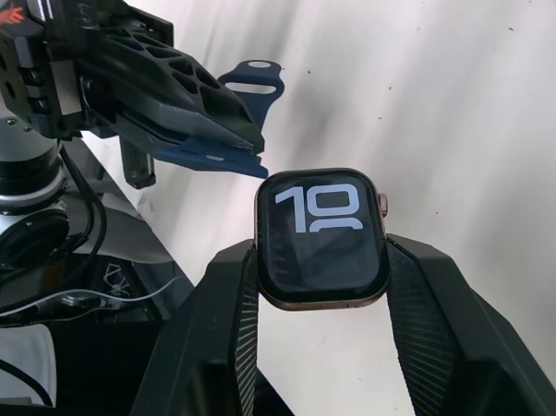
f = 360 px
- Which one is closer to the lens, the point at column 215, row 101 or the point at column 430, row 258, in this image? Reply in plain English.
- For the point at column 215, row 101 versus the point at column 430, row 258, closer to the camera is the point at column 430, row 258.
- From the camera's viewpoint, is the point at column 419, row 35 closer in than the point at column 512, row 60?
- nope
- From the viewpoint of this shot, is the soft navy strap under 200 mm away?
- yep
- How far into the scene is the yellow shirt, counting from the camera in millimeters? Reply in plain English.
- The camera can't see the yellow shirt from here.
